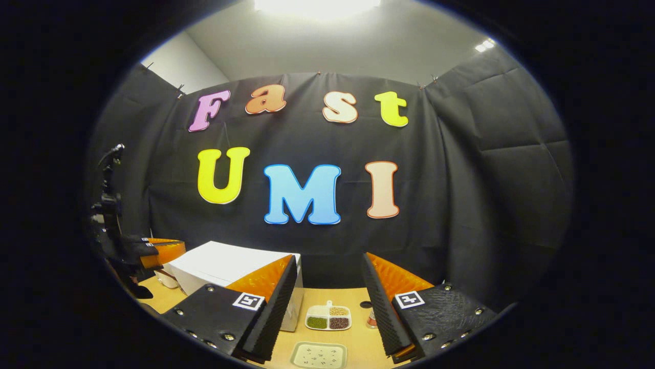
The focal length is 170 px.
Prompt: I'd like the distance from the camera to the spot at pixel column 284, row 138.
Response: About 0.729 m

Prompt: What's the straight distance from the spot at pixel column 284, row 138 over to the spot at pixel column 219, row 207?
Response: About 0.499 m

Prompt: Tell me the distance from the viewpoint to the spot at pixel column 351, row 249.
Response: About 0.701 m

